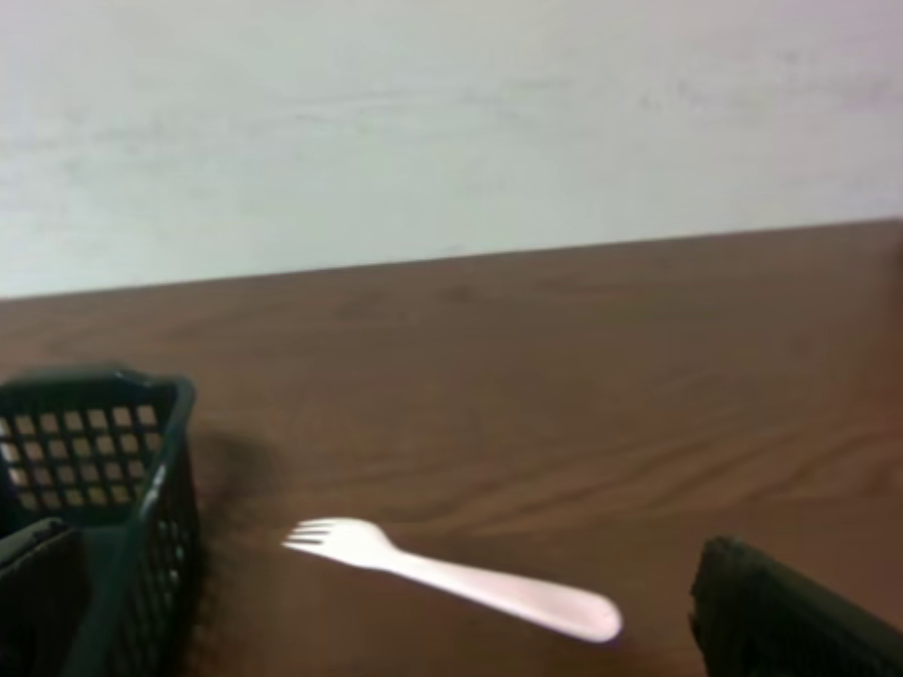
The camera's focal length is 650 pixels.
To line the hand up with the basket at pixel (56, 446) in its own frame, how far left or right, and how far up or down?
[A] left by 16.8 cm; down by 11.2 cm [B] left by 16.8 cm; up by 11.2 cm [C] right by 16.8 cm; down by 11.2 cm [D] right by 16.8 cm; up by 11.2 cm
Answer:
A
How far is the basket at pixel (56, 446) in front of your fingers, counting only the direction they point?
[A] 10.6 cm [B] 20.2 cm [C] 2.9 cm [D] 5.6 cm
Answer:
B
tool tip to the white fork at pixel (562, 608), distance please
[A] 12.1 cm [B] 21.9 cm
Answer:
B
